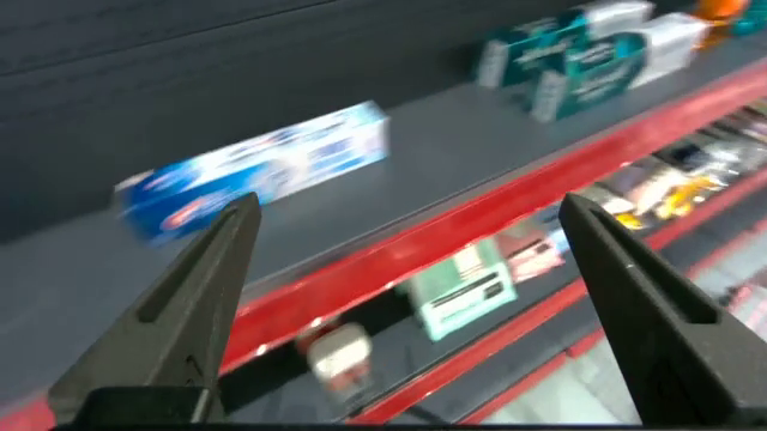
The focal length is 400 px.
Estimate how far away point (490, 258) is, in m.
0.71
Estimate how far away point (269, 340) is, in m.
0.30
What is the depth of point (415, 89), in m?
0.43
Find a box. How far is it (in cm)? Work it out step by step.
Position in the image: (281, 162)
Edges: (126, 216), (386, 131)
Size in pixels = √((386 - 126)² + (216 - 131)²) = 274 px
Actual size ≈ 21.3 cm
Depth = focal length · actual size / size in pixels = 400 · 21.3 / 274 = 31.1 cm
